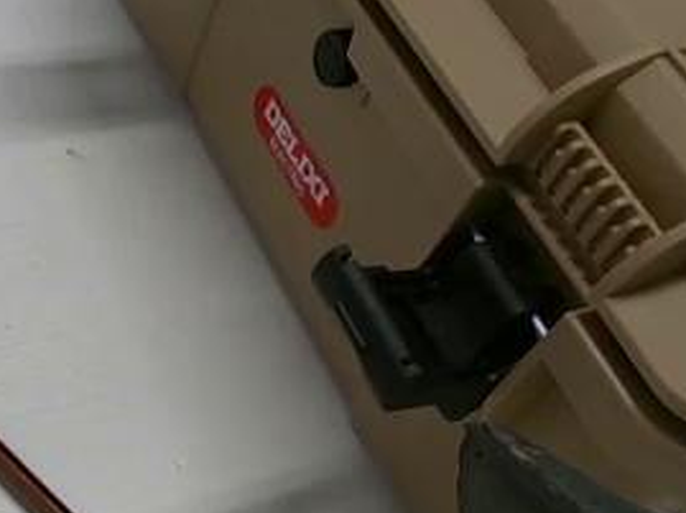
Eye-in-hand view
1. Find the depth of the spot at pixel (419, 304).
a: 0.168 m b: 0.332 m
b
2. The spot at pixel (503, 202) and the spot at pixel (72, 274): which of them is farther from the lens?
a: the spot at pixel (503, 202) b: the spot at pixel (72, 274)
b
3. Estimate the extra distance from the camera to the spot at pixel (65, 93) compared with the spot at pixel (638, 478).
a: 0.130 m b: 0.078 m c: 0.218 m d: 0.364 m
c
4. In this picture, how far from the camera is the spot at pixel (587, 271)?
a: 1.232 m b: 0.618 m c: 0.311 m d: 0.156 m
c
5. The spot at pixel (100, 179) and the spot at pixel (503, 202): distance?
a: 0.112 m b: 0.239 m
b
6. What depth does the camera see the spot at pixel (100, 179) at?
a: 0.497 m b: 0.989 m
a
